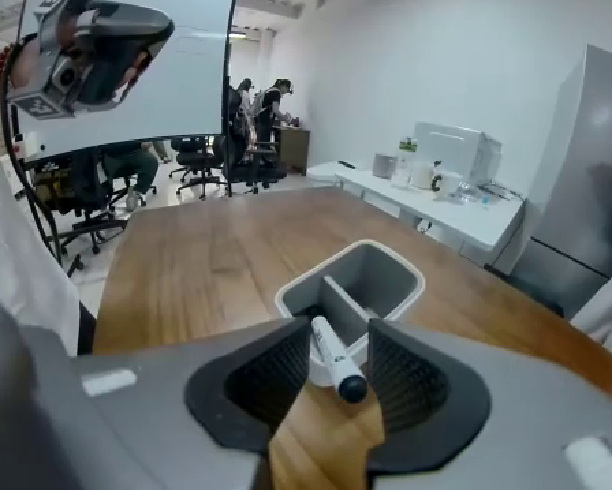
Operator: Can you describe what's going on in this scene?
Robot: A gripper with dark jaws is at a wooden table, with a white marker between the jaws beside a grey divided container. Behind it is an office-like room with a large white board, rolling chairs, a few people and a white side table holding assorted items.
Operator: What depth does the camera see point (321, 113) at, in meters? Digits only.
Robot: 2.598
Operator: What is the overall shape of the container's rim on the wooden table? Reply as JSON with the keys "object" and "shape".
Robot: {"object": "container", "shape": "rounded rectangle"}
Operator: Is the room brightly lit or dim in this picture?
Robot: The room is brightly lit, with light reflecting off the white walls and the tabletop.
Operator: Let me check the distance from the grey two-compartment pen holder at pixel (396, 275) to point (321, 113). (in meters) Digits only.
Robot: 3.052
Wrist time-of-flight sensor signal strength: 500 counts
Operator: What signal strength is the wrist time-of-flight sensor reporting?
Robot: The wrist time-of-flight sensor is reporting a signal strength of 500 counts.
